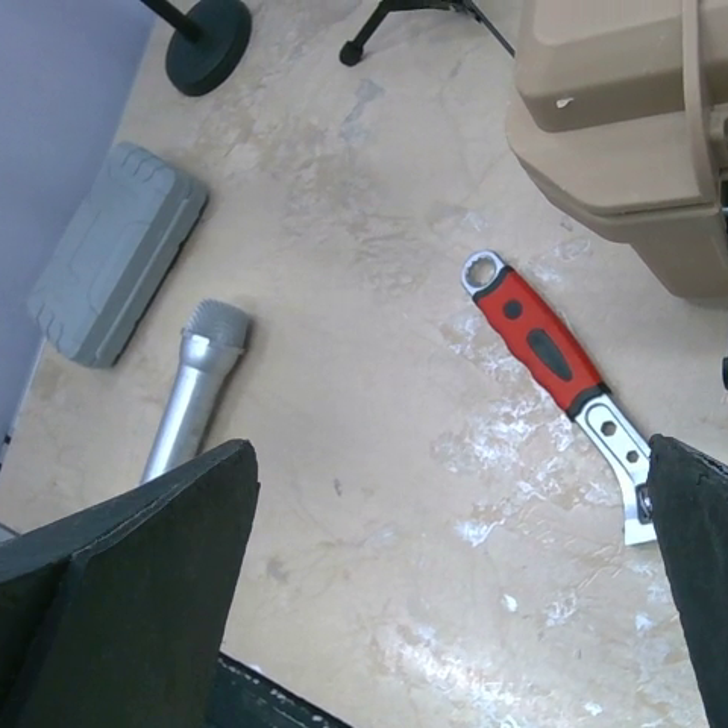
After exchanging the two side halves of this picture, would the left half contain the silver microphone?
No
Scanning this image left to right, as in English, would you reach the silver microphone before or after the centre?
Before
